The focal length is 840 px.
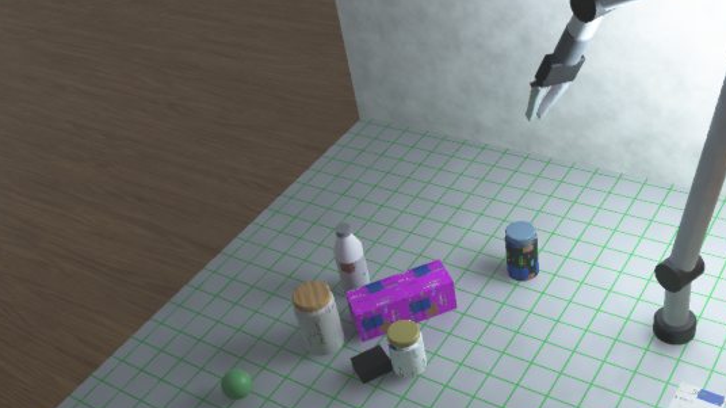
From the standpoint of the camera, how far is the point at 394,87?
211.8cm

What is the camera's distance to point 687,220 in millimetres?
1302

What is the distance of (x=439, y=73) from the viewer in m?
2.008

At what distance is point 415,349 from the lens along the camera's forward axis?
1.473m

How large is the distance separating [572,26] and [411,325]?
57.2cm

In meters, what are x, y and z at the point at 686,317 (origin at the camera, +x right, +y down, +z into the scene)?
(0.561, 0.197, 1.450)

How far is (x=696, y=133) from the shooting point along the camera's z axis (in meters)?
1.709

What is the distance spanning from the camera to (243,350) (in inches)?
64.87

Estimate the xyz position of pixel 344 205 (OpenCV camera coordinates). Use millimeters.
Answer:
(-43, 3, 1959)

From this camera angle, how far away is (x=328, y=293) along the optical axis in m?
1.538

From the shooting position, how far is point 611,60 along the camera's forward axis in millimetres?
1722
